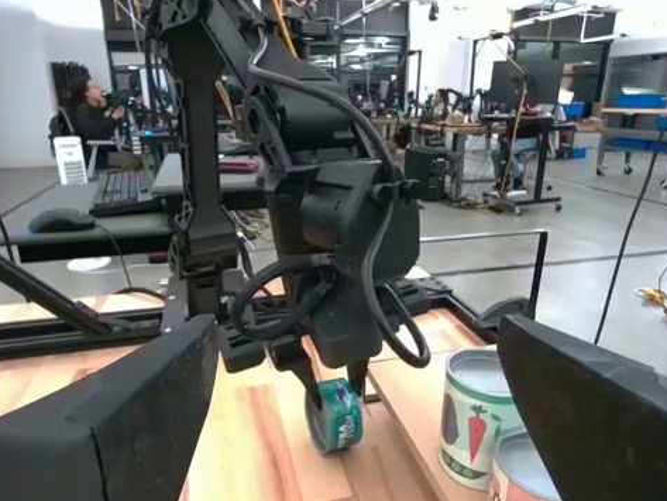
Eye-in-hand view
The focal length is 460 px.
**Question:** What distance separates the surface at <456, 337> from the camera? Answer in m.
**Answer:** 0.634

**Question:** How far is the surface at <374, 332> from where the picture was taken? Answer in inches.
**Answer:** 12.9

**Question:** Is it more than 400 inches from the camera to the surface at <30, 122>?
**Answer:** no

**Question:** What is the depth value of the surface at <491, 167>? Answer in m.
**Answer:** 4.804

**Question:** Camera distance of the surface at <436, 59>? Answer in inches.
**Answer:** 198.7

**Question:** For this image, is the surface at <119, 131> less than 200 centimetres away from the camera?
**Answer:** no

